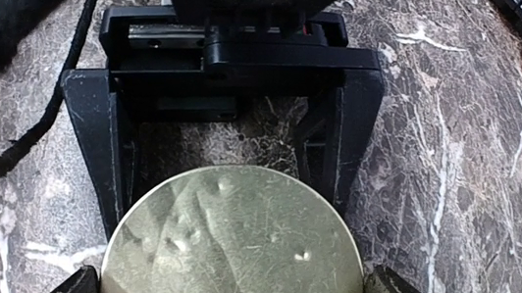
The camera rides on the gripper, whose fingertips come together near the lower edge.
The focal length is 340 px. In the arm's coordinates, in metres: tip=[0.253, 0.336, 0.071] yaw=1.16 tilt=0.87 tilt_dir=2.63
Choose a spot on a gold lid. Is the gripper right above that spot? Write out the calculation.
Gold lid: at (233, 260)
Spot straight below the gripper: (234, 288)
Gap right in the image ≈ 0.000 m
Gap up in the image ≈ 0.009 m
Image right, in the arm's axes = (cos(yaw), sin(yaw)) = (cos(1.16), sin(1.16)) = (0.399, 0.917)
Image up, in the arm's axes = (-sin(yaw), cos(yaw)) = (-0.917, 0.399)
Move = gap right · image right + gap up · image up = 0.000 · (0.399, 0.917) + 0.009 · (-0.917, 0.399) = (-0.008, 0.004) m
Target = tip + move = (0.253, 0.336) + (-0.008, 0.004) = (0.245, 0.340) m
Length of the move = √((-0.008)² + 0.004²) = 0.009 m
Lined up (within 0.02 m)? 0.009 < 0.02, so yes
